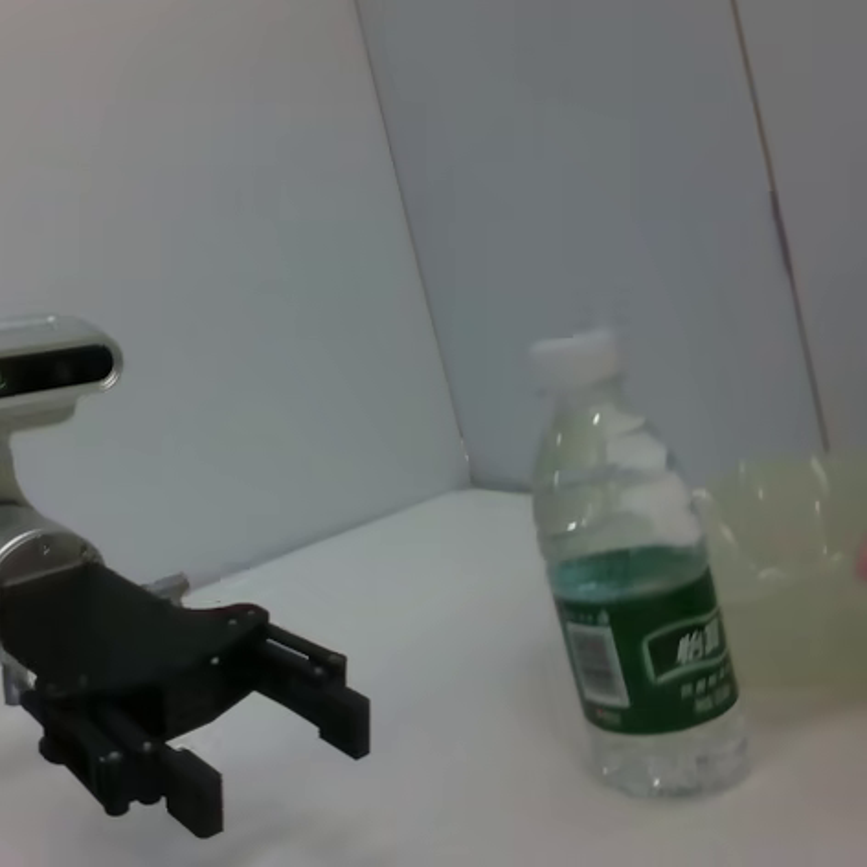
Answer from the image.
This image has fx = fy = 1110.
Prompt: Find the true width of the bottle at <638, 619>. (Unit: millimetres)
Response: The bottle at <638, 619> measures 59 mm across.

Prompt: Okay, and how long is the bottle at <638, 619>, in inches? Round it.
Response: The real-world length of the bottle at <638, 619> comes to approximately 7 in.

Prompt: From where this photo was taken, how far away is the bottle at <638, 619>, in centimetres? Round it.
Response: The z-distance from the camera to the bottle at <638, 619> is 40 cm.

